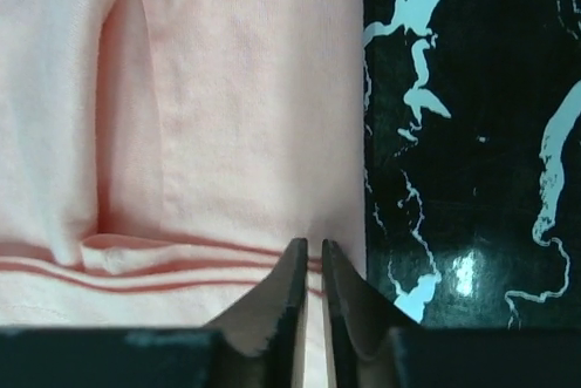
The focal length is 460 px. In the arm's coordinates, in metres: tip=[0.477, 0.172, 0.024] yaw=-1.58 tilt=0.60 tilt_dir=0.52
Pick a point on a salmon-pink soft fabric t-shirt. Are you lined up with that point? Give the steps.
Salmon-pink soft fabric t-shirt: at (151, 109)
Where the gripper would land if lowered straight down: (320, 240)
Error right in the picture ~ -0.057 m
Error up in the picture ~ 0.042 m
Picture right, in the arm's axes = (cos(yaw), sin(yaw)) = (cos(-1.58), sin(-1.58)) = (-0.009, -1.000)
Picture up, in the arm's axes = (-sin(yaw), cos(yaw)) = (1.000, -0.009)
Move = error right * picture right + error up * picture up = -0.057 * (-0.009, -1.000) + 0.042 * (1.000, -0.009) = (0.043, 0.057) m
New position = tip + move = (0.477, 0.172) + (0.043, 0.057) = (0.520, 0.229) m
Distance to move = sqrt(0.043**2 + 0.057**2) = 0.071 m
Lined up (within 0.02 m)? 0.071 >= 0.02, so no
